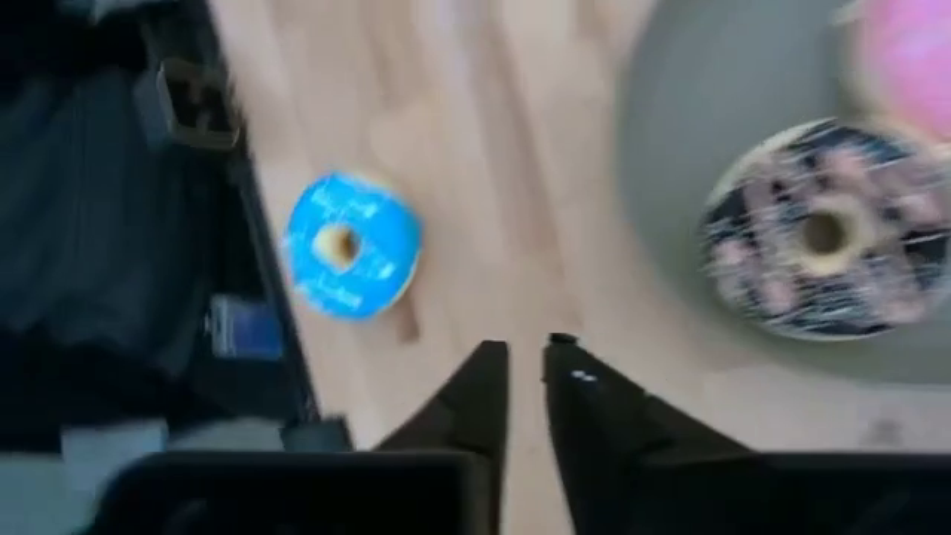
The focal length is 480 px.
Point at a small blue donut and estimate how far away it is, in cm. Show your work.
Position in the image: (354, 228)
Edge pixels: (319, 309), (381, 185)
Size in pixels = √((381 − 319)² + (309 − 185)²) = 139 px
Physical size ≈ 7.8 cm
Depth = focal length × physical size / size in pixels = 480 × 7.8 / 139 = 26.9 cm
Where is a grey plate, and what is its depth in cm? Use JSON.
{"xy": [734, 69], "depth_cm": 20.2}
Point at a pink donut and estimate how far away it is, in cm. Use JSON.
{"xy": [907, 24], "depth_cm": 16.0}
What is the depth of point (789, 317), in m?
0.191
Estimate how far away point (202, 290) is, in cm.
59.6
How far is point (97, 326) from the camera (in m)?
0.529
